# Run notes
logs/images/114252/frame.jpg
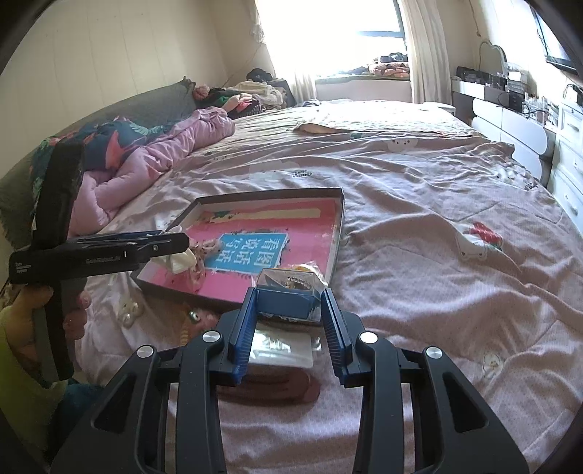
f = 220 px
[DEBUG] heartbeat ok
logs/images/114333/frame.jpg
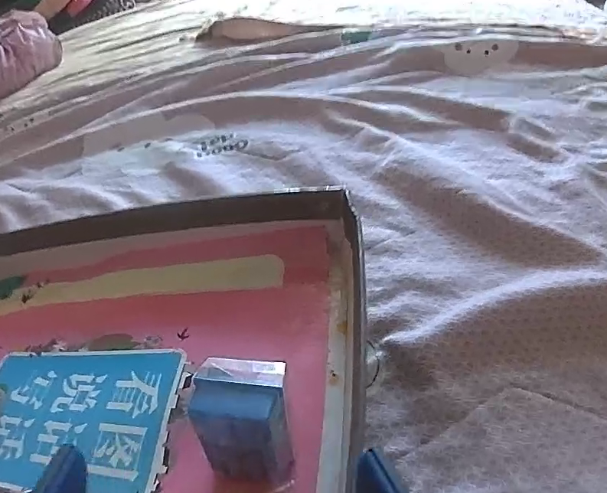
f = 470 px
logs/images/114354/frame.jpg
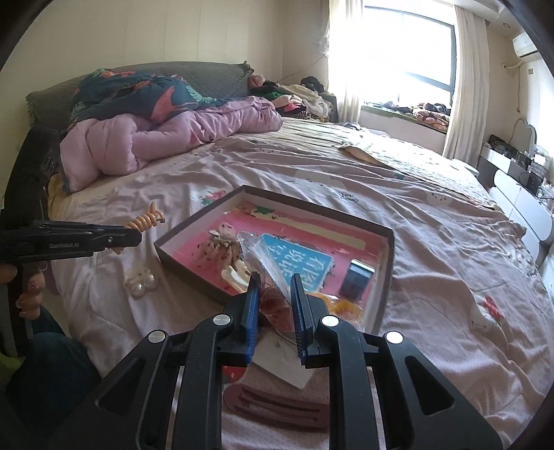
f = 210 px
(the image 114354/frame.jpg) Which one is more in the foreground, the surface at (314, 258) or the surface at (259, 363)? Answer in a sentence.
It's the surface at (259, 363).

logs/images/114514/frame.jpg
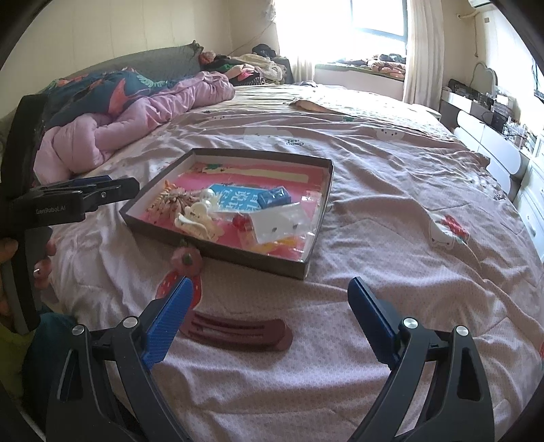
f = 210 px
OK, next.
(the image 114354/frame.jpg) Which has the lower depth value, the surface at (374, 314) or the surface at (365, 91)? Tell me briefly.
Going with the surface at (374, 314).

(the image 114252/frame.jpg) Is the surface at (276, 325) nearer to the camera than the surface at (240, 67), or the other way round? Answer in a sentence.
The surface at (276, 325) is nearer the lens.

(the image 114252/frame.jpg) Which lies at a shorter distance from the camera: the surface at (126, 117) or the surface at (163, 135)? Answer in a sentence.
The surface at (163, 135) is the nearer one.

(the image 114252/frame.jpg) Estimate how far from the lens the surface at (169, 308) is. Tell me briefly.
Looks like 26.7 cm.

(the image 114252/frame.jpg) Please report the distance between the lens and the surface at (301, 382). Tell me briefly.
Estimated at 15.7 cm.

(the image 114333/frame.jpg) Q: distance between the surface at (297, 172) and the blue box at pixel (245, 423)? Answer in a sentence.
It comes to 22.0 cm.

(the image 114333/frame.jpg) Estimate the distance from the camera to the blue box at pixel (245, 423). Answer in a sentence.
It's 14.0 cm away.

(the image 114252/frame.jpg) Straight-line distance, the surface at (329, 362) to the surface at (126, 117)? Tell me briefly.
Around 201.8 cm, point to point.

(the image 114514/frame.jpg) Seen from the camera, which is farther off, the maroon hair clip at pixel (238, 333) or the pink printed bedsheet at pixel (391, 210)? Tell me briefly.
Probably the pink printed bedsheet.

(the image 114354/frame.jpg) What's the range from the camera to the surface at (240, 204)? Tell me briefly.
About 43.0 cm from the camera.

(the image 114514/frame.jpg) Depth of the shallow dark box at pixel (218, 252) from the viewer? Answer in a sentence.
Its depth is about 22.7 cm.

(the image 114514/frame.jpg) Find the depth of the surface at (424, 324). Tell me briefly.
Around 15.3 cm.

